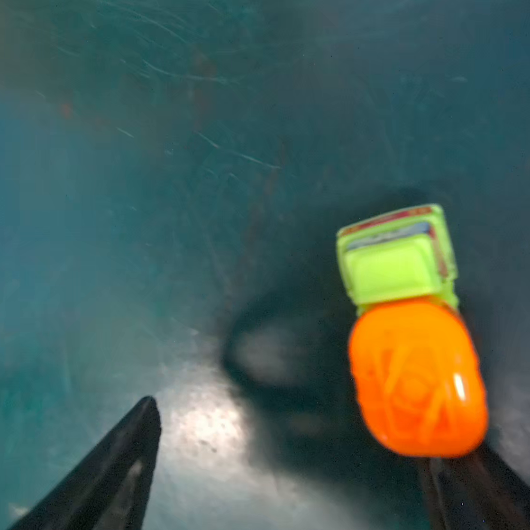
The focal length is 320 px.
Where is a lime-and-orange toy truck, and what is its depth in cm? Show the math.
Position in the image: (415, 365)
Endpoints: (349, 351), (464, 325)
Span in pixels = sqrt((464 - 349)^2 + (351 - 325)^2) = 118 px
Physical span ≈ 2.5 cm
Distance from the camera = focal length * physical span / span in pixels = 320 * 2.5 / 118 = 6.8 cm
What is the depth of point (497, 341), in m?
0.092
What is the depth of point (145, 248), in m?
0.127
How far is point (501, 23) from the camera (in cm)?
9.5
